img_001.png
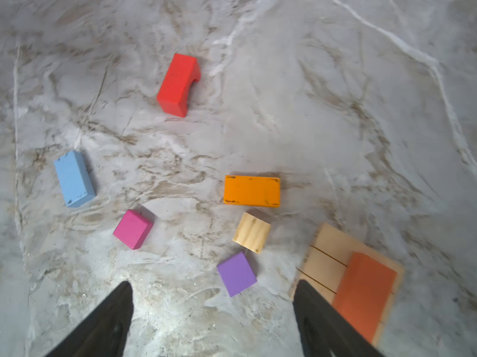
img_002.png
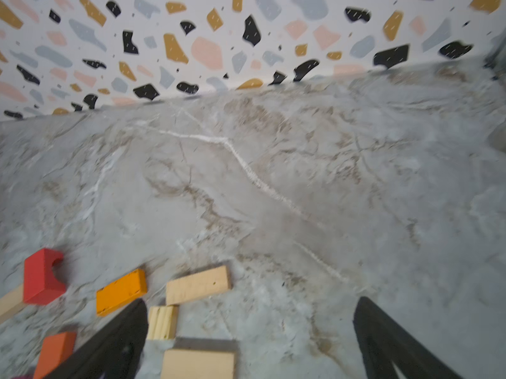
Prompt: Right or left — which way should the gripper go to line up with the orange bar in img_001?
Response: right

